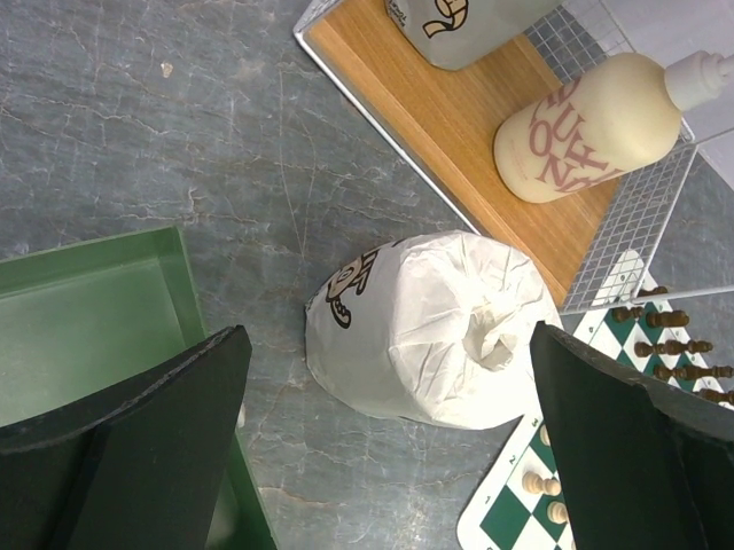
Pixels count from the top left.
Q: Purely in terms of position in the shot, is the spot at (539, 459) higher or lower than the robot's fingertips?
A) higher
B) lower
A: B)
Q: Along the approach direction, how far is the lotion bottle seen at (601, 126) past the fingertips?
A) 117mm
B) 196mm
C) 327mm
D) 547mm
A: B)
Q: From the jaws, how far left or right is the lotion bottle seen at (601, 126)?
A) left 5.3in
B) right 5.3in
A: B)
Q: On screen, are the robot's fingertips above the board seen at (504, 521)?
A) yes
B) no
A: A)
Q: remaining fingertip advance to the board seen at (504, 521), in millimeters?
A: 11mm.
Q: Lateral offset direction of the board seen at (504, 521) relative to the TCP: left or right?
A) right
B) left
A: A)
